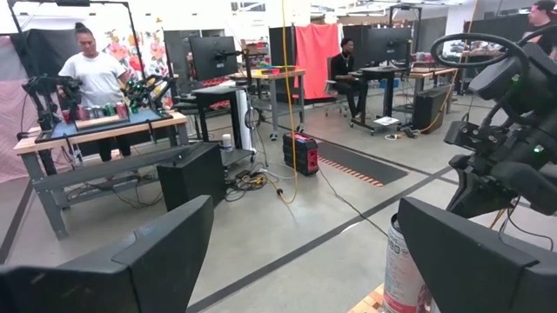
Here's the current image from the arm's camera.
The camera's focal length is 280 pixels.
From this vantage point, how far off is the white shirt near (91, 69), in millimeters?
It's roughly 2467 mm from the lens.
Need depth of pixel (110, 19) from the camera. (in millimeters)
Maybe 3313 mm.
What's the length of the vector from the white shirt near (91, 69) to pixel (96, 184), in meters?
Somewhere around 1.026 m.
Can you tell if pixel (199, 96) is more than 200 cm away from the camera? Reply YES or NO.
YES
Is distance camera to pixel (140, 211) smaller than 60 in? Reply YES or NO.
NO
